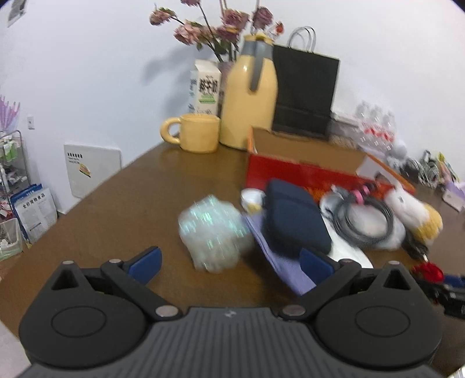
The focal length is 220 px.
From the camera's point of view, is the yellow jug or the plastic bag @ (215, 234) farther away? The yellow jug.
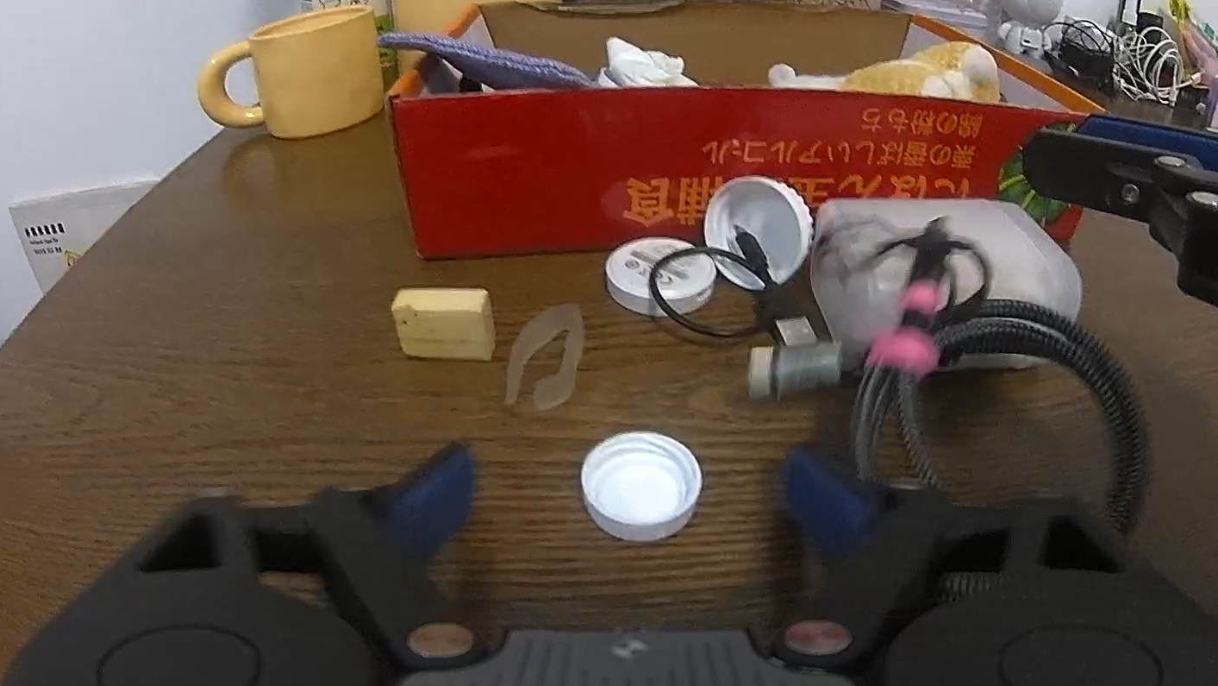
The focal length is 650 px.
From the camera's point of view, is the white bottle cap @ (642, 481) or the yellow plush toy farther away? The yellow plush toy.
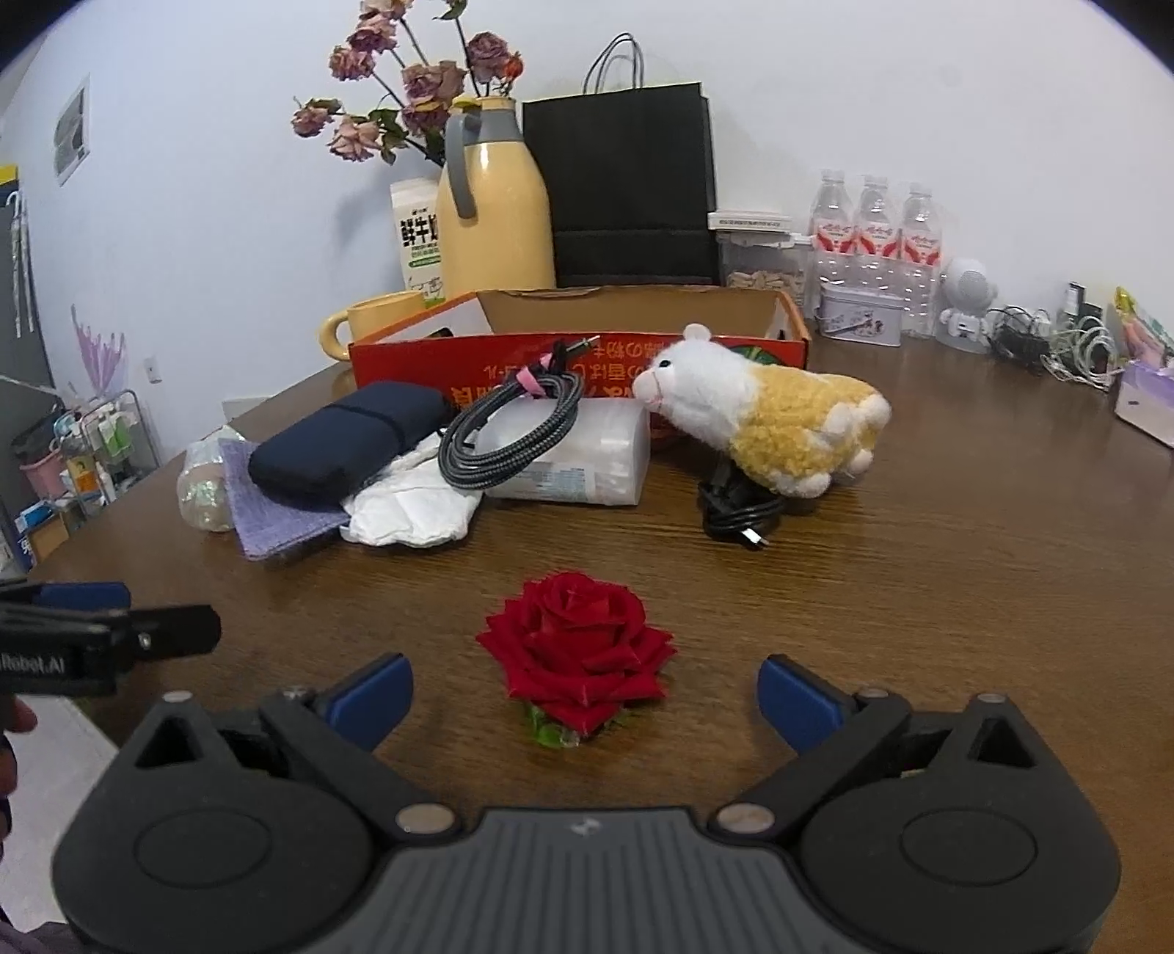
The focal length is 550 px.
From the camera's point of view, is the orange cardboard box or the white toy @ (797, 428) farther away? The orange cardboard box.
